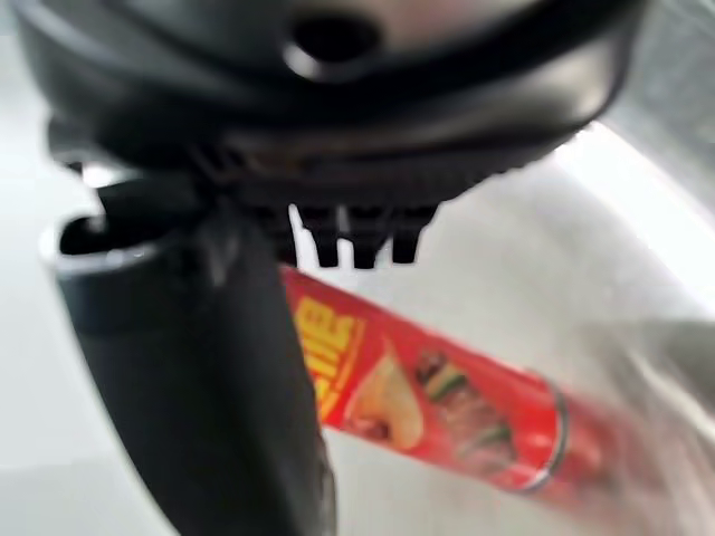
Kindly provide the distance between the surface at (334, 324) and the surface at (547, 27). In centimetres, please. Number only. 11.9
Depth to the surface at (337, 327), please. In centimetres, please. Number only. 14.5
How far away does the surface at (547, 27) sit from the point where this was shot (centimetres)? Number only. 4.4
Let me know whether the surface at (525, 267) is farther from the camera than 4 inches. Yep
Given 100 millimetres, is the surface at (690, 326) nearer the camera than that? Nope
